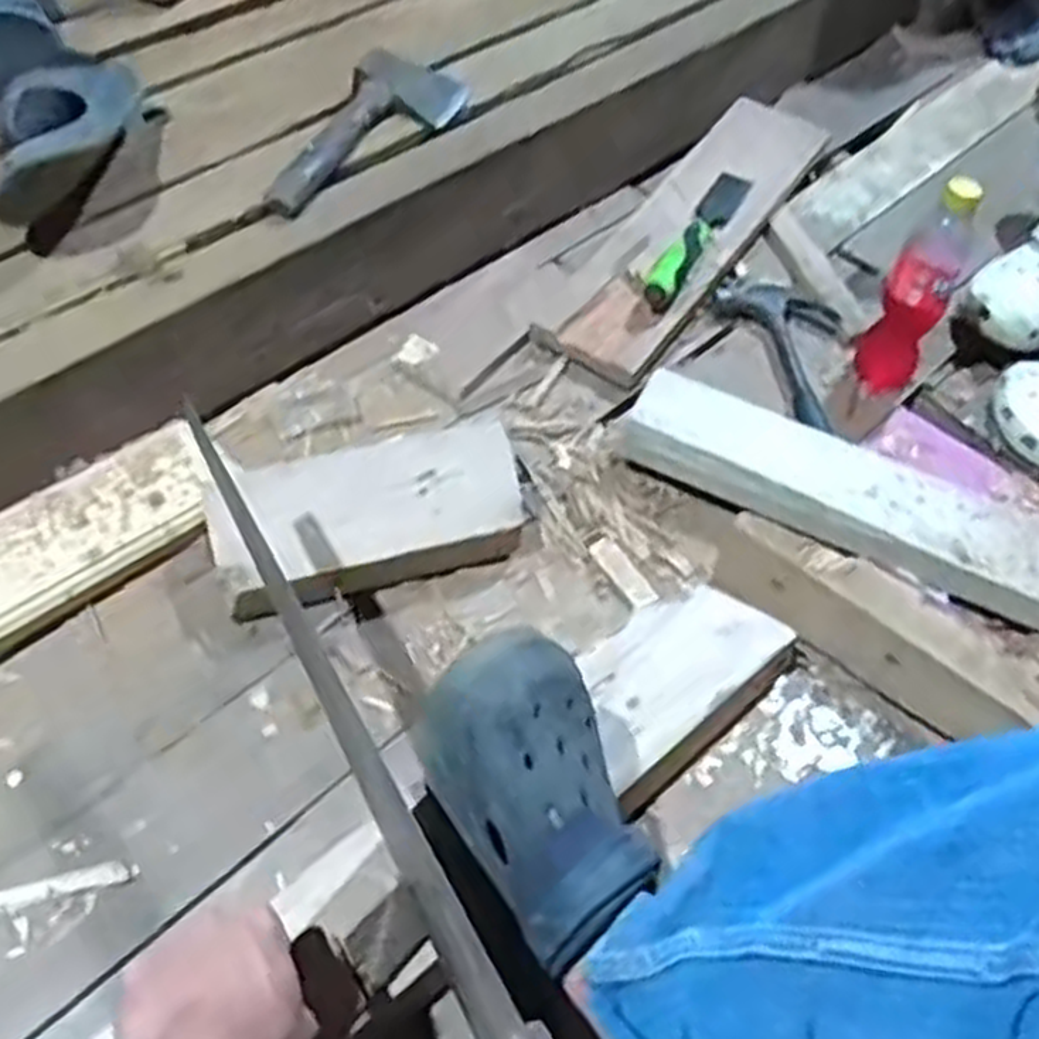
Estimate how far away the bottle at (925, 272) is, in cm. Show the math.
Endpoints: (978, 182), (862, 393)
Real size ~ 21.9 cm
Apparent size = sqrt((978 - 862)**2 + (393 - 182)**2) = 241 px
Focal length ~ 1040 px
Depth = focal length * real size / apparent size = 1040 * 21.9 / 241 = 94.5 cm
